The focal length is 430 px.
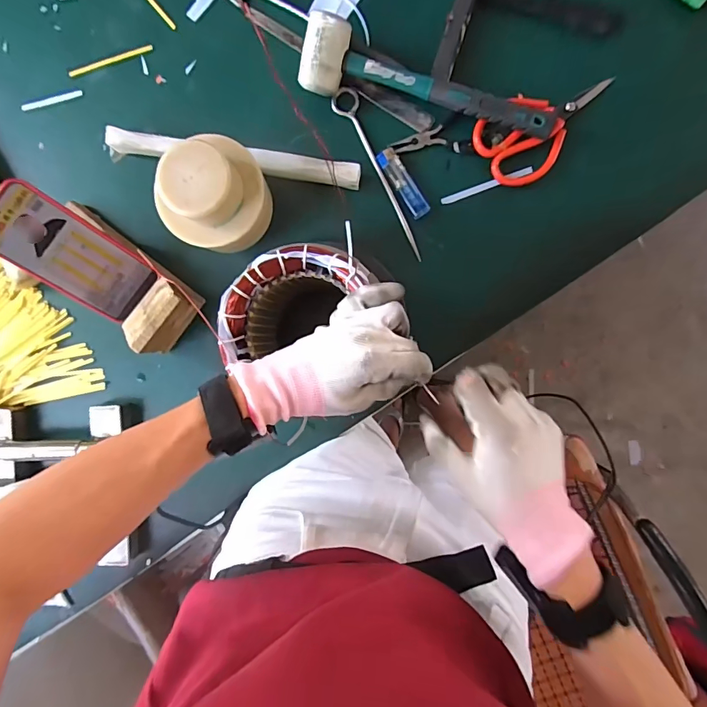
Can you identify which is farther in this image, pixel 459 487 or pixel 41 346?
pixel 41 346

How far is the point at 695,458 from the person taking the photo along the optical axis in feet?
4.007

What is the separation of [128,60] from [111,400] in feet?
1.381

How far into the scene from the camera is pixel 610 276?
117.7 cm

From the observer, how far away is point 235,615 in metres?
0.311

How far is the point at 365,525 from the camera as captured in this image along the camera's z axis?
39.1 cm

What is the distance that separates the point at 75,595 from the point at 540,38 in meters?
0.896

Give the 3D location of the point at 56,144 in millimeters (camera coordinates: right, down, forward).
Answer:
(-370, -261, 541)

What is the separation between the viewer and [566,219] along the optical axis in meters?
0.499

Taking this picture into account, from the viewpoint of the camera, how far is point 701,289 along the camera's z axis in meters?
1.168

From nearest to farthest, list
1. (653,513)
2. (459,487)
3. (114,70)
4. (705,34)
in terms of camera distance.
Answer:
(459,487), (705,34), (114,70), (653,513)

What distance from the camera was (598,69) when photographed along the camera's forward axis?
0.493 m

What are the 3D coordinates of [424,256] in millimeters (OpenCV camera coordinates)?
(85, -117, 521)

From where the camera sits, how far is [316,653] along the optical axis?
8.75 inches

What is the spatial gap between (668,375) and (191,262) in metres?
1.299

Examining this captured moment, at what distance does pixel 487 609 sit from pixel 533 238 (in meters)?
0.395

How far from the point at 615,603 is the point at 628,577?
0.550m

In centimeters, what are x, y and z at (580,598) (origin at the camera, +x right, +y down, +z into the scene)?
(15.0, 16.2, 28.7)

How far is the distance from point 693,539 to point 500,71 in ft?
4.346

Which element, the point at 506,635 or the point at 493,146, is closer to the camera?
the point at 506,635

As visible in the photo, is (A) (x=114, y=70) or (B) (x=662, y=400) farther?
(B) (x=662, y=400)

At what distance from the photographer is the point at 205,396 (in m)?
0.313

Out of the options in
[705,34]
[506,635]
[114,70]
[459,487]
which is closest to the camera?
[459,487]
